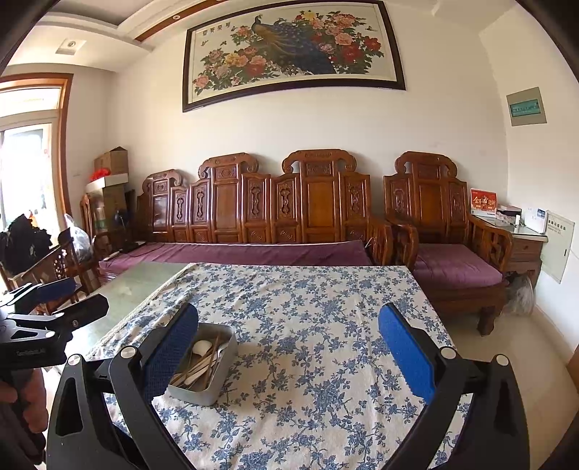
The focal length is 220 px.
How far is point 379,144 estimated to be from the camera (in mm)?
1380

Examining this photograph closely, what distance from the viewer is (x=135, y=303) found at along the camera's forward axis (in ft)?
2.230

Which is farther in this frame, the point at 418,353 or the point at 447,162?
the point at 447,162

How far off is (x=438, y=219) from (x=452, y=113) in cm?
87.7

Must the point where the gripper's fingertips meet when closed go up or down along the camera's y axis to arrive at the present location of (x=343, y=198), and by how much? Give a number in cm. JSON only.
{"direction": "up", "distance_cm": 34.8}

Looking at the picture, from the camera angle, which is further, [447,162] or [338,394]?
[447,162]

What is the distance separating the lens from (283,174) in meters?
1.571

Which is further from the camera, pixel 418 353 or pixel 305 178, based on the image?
pixel 305 178

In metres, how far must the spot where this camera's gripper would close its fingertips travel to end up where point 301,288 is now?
0.648

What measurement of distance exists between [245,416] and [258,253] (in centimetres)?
113.0

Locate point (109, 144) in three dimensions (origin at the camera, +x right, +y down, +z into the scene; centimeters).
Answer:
(-211.0, -117.8, 179.6)

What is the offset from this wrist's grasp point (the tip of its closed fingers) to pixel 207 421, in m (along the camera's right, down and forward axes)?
(-0.153, 0.295, 0.170)

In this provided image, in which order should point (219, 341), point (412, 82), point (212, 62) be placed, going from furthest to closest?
1. point (212, 62)
2. point (412, 82)
3. point (219, 341)

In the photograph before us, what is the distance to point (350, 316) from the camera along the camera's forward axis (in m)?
0.594

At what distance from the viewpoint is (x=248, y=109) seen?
4.852 feet

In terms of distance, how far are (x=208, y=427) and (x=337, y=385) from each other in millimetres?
268

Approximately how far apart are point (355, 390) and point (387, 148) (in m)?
1.520

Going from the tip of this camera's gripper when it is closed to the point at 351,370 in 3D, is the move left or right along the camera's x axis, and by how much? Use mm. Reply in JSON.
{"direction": "right", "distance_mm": 135}

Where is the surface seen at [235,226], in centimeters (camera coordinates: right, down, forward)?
(-39.9, -13.0, 165.4)

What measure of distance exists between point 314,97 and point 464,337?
1.910m

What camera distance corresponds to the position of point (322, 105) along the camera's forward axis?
1.374 meters

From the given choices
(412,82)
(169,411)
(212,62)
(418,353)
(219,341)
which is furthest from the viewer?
(212,62)

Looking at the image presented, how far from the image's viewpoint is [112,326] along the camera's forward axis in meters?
0.535

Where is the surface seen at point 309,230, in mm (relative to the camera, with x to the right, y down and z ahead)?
(146, -92, 1547)

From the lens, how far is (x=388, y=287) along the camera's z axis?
718 mm

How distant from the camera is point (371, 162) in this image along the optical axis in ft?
4.712

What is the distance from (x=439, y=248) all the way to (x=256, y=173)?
1387 mm
